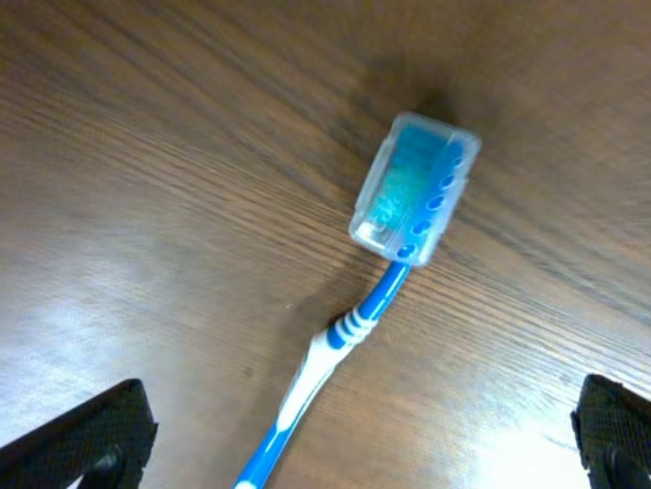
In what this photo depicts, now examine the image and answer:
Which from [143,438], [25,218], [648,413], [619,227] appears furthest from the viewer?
[25,218]

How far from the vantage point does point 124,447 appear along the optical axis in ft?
0.291

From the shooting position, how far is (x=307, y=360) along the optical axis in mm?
141

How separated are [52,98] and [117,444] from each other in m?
0.099

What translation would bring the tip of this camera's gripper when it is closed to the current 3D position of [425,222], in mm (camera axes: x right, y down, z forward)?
(18, -40, 18)

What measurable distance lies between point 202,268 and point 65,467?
0.249ft

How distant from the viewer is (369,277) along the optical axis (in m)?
0.137

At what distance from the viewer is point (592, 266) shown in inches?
4.92

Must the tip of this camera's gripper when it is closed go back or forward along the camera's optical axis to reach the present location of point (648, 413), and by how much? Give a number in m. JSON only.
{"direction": "back", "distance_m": 0.026}

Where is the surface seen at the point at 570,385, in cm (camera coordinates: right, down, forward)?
(8.2, 4.7, 14.0)

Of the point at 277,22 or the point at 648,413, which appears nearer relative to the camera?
the point at 648,413

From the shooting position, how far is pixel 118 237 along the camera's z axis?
145mm

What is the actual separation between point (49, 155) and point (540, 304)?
15.6cm

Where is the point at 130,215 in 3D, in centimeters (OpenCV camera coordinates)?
(-5.9, -0.9, 14.1)

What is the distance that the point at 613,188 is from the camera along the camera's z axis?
116mm

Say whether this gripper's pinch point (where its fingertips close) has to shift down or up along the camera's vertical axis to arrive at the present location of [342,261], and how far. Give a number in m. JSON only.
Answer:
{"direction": "up", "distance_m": 0.029}

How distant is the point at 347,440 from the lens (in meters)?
0.161

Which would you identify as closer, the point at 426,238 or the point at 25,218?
the point at 426,238

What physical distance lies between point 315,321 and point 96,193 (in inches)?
3.05

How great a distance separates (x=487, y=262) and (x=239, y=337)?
0.278 ft

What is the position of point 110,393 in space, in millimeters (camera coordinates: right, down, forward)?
(-41, 29, 89)

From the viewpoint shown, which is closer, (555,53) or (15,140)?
(555,53)

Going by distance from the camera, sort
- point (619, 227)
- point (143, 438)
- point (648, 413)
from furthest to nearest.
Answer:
point (619, 227) → point (143, 438) → point (648, 413)

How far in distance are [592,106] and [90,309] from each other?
16.7 centimetres

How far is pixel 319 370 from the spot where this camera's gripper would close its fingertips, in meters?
0.047

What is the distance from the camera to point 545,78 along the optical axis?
110 millimetres

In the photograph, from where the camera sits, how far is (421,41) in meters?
0.112
